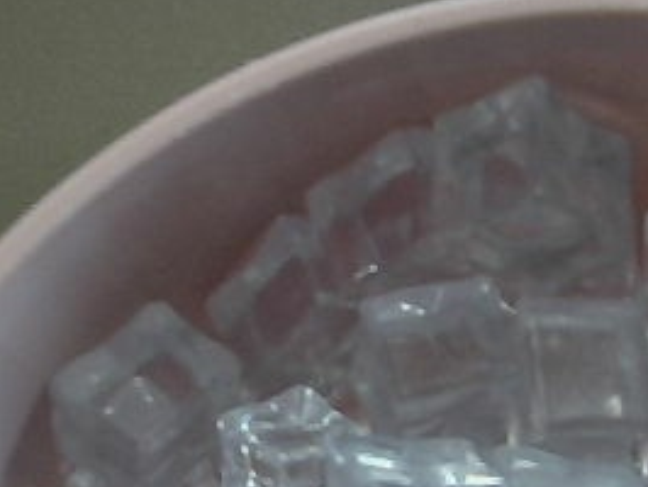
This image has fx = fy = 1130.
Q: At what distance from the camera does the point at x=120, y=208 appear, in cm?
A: 13.7 cm
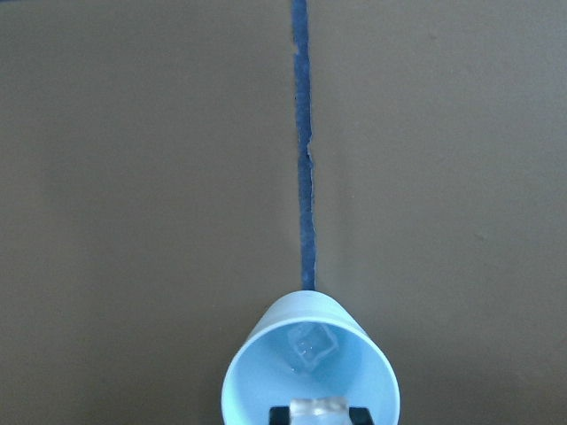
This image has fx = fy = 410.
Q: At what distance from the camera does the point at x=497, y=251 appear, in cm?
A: 25.4 cm
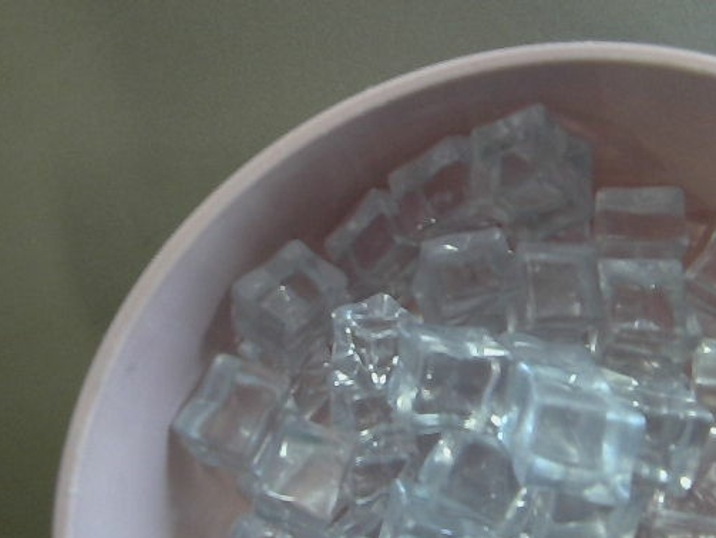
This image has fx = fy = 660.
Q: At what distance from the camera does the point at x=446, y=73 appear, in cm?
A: 11.7 cm
